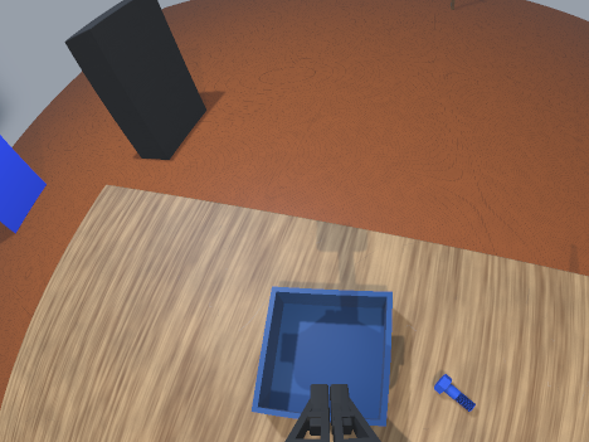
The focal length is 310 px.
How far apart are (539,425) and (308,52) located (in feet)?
7.670

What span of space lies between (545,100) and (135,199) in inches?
84.25

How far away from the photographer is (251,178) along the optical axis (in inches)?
55.57

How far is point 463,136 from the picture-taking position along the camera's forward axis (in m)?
1.322

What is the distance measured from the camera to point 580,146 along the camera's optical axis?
3.804 ft

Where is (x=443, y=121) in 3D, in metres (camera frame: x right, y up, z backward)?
(0.740, 0.508, -1.402)

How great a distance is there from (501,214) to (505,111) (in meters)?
0.744

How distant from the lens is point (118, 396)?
0.284m

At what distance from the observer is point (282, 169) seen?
1403 millimetres

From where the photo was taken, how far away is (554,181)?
1083 mm

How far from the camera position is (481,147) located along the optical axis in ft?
4.149

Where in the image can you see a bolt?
(453,393)

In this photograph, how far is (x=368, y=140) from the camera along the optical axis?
4.622 feet

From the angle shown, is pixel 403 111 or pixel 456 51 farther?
pixel 456 51

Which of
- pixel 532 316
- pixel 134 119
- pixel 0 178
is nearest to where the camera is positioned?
pixel 532 316

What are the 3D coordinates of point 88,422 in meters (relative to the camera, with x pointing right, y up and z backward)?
(-0.254, -0.238, -0.268)

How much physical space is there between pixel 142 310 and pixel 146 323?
0.018 m

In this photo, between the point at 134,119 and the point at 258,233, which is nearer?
the point at 258,233

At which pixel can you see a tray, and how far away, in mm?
[325,350], 276 mm
